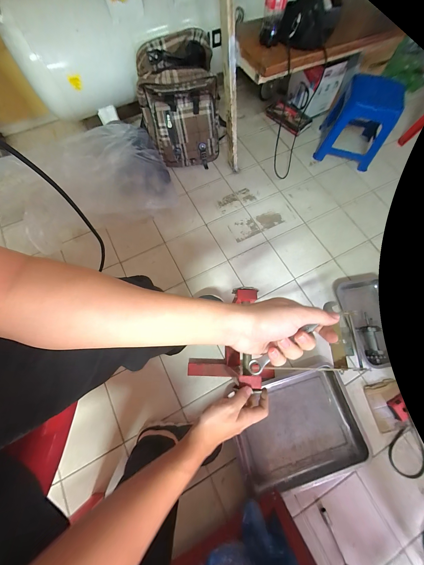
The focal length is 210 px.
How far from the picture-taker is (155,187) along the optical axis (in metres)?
0.868

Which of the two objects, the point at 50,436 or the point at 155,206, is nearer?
the point at 50,436

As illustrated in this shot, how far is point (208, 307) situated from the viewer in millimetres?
219

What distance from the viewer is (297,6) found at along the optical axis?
56.3cm

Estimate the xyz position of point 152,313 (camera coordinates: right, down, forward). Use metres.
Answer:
(-0.062, 0.033, 0.217)

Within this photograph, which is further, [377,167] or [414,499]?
[377,167]

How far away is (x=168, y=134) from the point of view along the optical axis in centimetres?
87.7

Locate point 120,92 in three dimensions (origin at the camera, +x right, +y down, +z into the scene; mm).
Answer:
(-380, -794, 862)

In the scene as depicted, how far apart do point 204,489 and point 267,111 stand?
1.571 m

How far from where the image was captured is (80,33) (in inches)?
29.65

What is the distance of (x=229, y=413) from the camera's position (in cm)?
30.9

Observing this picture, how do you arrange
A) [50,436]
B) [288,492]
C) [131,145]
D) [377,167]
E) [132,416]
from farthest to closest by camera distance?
[377,167] > [131,145] > [132,416] > [288,492] > [50,436]

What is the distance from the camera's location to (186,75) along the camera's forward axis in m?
0.663

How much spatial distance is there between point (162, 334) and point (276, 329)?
0.120 m

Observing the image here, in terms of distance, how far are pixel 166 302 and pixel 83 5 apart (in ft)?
3.591

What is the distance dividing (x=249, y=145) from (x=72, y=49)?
802 mm

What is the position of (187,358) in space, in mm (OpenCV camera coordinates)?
(-87, 265, 718)

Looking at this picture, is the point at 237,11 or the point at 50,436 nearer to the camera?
the point at 50,436

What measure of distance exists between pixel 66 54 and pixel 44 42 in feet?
0.266

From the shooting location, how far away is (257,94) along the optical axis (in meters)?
1.054

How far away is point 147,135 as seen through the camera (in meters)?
0.897

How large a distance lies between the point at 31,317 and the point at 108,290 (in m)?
0.068

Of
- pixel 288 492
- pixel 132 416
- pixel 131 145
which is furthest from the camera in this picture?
pixel 131 145
